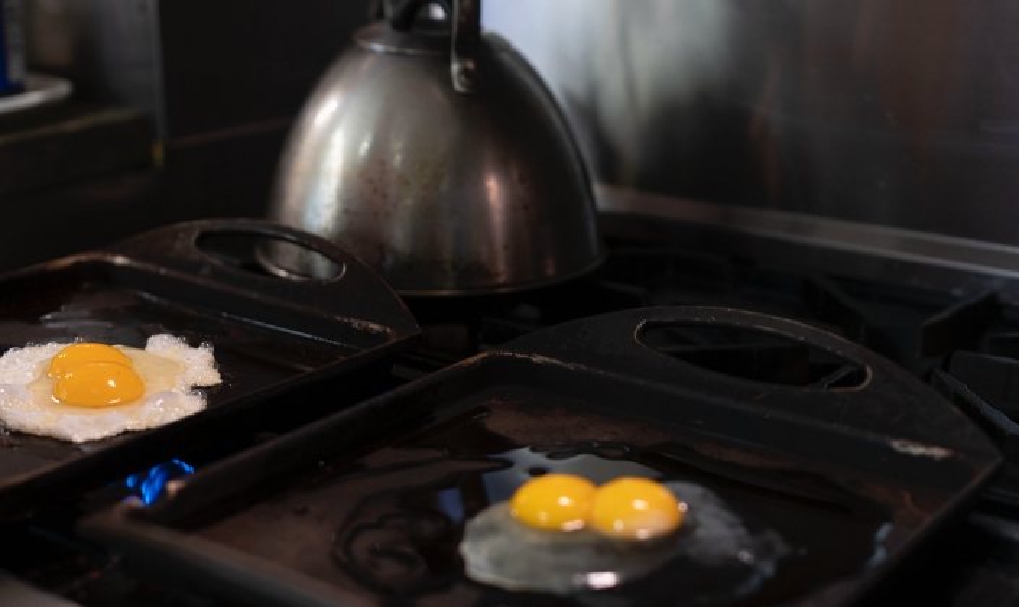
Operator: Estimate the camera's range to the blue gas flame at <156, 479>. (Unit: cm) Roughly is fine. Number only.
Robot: 89
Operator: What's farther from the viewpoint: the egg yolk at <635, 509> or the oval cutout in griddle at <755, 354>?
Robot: oval cutout in griddle
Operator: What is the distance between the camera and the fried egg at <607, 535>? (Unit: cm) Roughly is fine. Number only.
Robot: 80
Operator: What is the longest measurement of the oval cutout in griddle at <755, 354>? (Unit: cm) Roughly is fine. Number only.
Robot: 11
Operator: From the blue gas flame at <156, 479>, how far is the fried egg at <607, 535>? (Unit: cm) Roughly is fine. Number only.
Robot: 21
